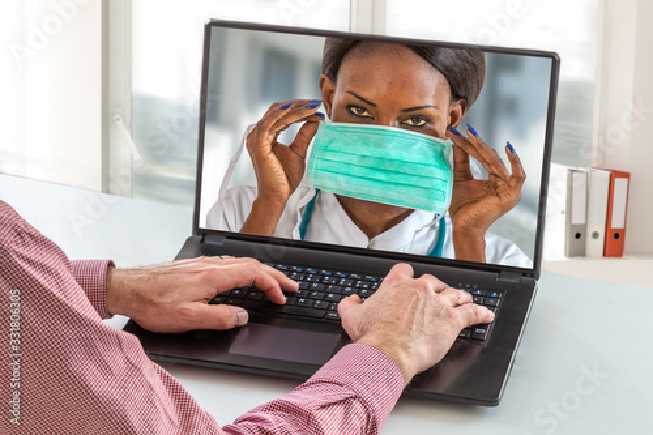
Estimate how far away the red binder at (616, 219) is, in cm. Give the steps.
Opposite edges: (620, 170), (612, 257)
True span ≈ 28.8 cm
Apparent span = √((620 − 612)² + (257 − 170)²) = 87 px
Focal length ≈ 850 px
Depth = focal length × true span / apparent span = 850 × 28.8 / 87 = 281.4 cm
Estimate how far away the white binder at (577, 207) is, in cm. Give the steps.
Opposite edges: (577, 168), (575, 257)
True span ≈ 29.5 cm
Apparent span = √((577 − 575)² + (257 − 168)²) = 89 px
Depth = focal length × true span / apparent span = 850 × 29.5 / 89 = 281.7 cm
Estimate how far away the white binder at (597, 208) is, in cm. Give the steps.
Opposite edges: (599, 169), (595, 258)
True span ≈ 29.5 cm
Apparent span = √((599 − 595)² + (258 − 169)²) = 89 px
Depth = focal length × true span / apparent span = 850 × 29.5 / 89 = 281.7 cm
